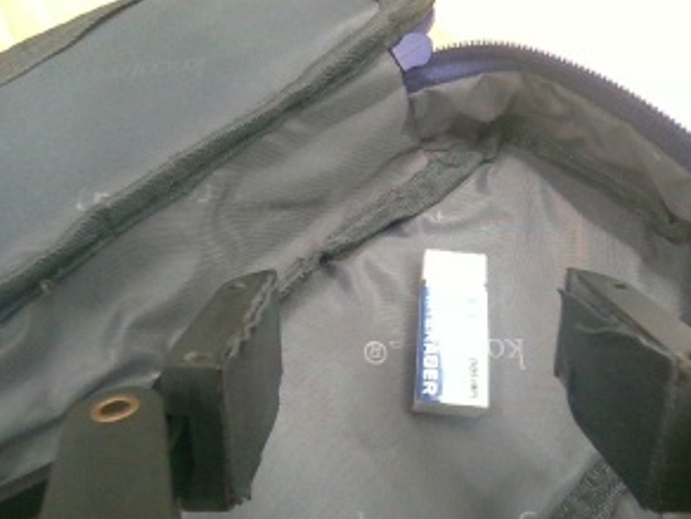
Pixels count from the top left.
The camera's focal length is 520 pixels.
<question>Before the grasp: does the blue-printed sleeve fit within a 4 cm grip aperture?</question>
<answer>Yes</answer>
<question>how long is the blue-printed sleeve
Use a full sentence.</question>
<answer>The length of the blue-printed sleeve is about 4.4 cm.</answer>
